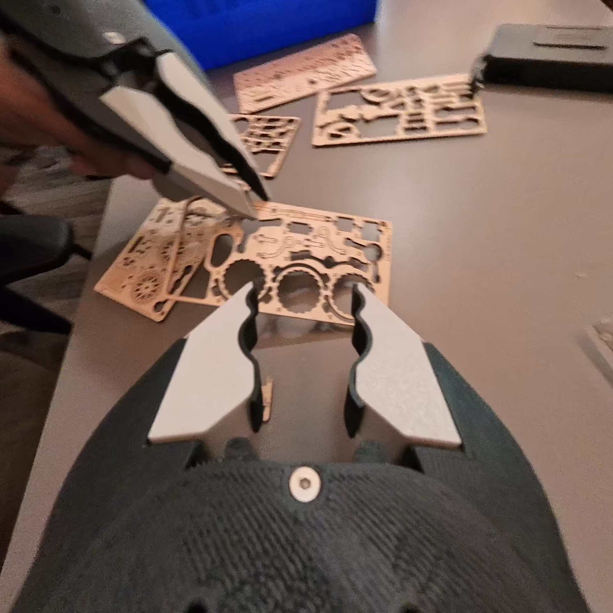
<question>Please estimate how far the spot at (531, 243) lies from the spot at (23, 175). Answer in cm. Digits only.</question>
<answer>264.4</answer>
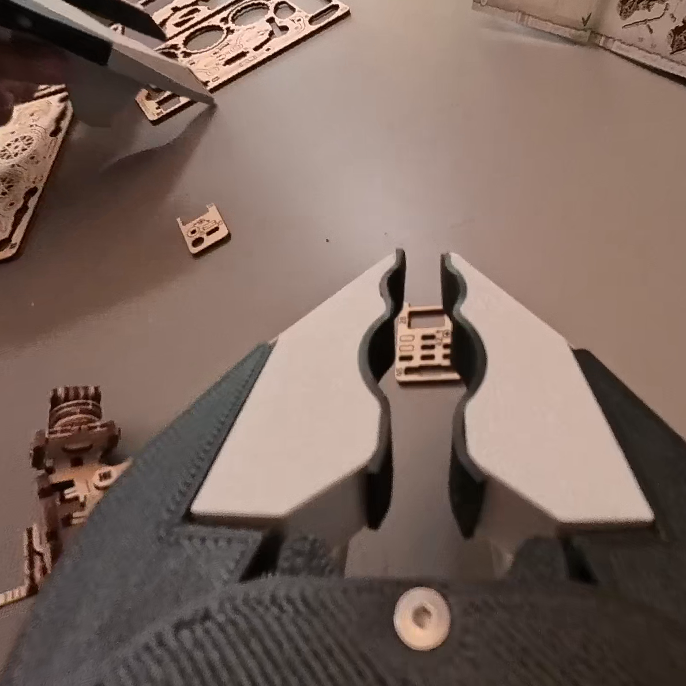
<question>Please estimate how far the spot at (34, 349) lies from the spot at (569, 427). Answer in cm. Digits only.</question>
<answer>26.6</answer>
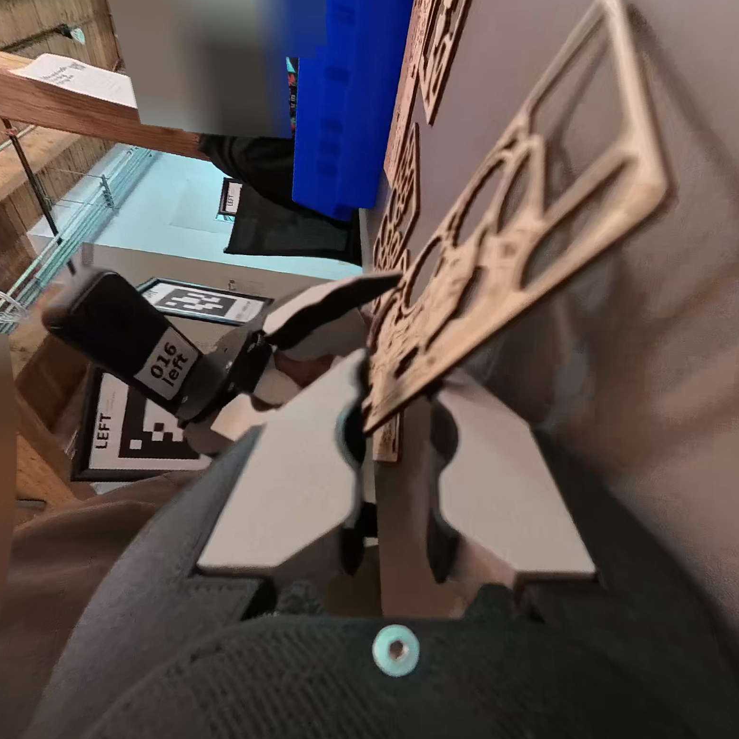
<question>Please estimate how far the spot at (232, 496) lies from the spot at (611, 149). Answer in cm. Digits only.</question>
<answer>12.0</answer>
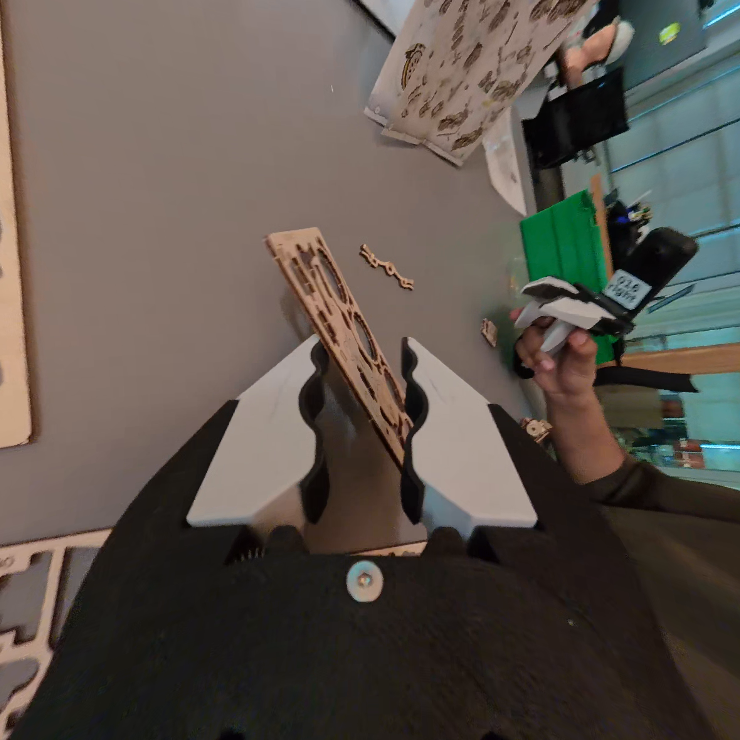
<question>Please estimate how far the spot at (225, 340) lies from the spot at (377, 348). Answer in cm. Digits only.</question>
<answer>8.5</answer>
